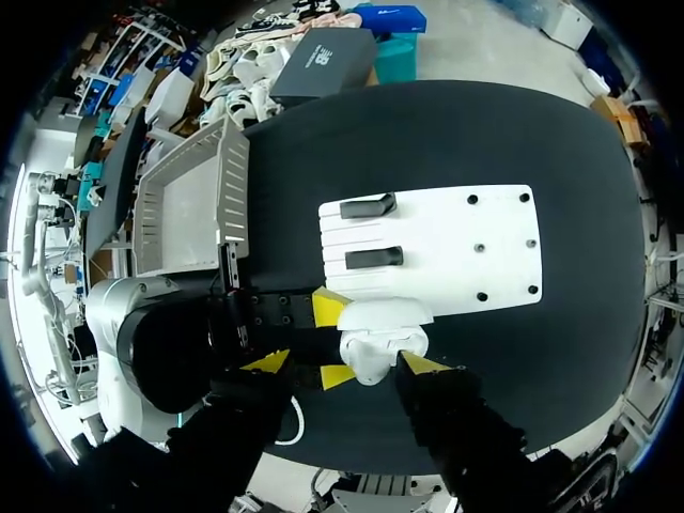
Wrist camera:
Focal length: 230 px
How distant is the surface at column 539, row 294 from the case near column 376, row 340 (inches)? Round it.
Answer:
11 inches
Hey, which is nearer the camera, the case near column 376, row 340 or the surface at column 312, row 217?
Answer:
the case near column 376, row 340
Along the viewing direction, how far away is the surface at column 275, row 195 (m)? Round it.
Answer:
0.32 meters
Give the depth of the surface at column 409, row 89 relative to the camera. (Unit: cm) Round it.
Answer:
25 centimeters
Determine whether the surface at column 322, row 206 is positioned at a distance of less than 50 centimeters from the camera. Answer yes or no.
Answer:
yes
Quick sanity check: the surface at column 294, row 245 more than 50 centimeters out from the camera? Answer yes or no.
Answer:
no
